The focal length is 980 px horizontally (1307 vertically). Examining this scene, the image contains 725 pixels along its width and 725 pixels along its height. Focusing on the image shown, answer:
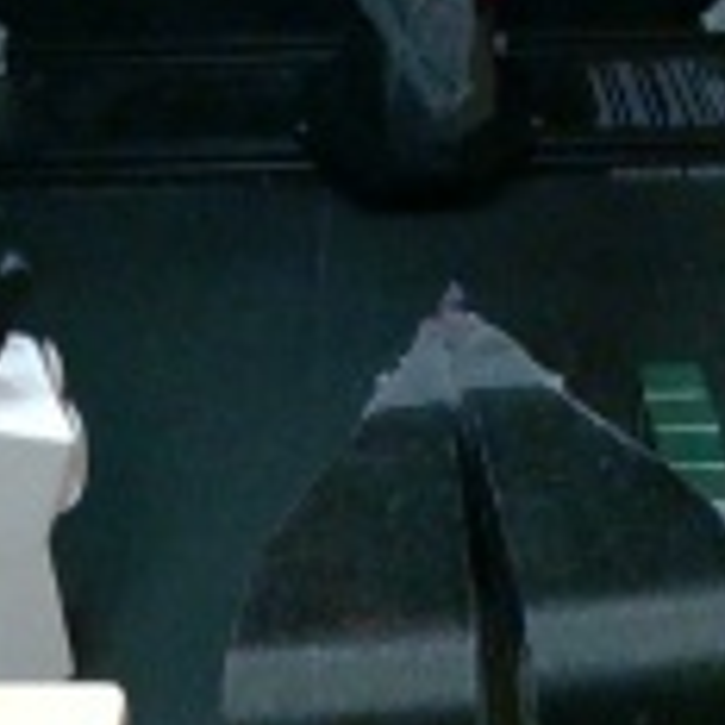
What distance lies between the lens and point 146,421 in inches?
25.04

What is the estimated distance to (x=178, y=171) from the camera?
0.838 metres

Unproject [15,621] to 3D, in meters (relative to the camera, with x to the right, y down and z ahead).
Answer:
(-0.158, 0.088, 0.474)

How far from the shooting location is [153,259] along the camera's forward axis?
756mm

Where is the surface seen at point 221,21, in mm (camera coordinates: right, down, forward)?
(-153, -280, 1063)

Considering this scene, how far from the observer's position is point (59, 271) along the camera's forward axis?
2.485ft

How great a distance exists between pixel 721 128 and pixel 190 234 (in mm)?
446

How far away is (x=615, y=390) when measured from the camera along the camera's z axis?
2.030 ft

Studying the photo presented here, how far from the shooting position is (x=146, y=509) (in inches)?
23.06

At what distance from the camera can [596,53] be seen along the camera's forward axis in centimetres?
94.7

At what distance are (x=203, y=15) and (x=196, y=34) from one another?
0.056ft

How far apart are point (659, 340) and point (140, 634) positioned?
0.354 meters

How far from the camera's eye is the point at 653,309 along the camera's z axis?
66.9 centimetres

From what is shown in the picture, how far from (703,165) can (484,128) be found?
7.24 inches

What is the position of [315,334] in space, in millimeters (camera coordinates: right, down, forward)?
(-31, -16, 680)

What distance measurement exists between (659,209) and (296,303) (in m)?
0.286

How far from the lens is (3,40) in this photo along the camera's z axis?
1.051m
